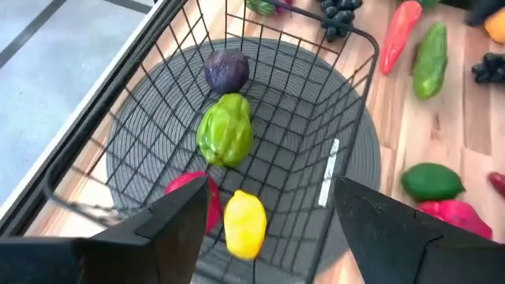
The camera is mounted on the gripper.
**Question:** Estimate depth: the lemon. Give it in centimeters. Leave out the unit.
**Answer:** 26.5

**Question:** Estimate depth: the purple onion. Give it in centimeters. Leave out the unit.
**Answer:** 32.9

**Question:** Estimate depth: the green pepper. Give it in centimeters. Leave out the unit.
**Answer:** 28.9

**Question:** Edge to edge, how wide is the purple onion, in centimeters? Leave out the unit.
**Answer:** 6.0

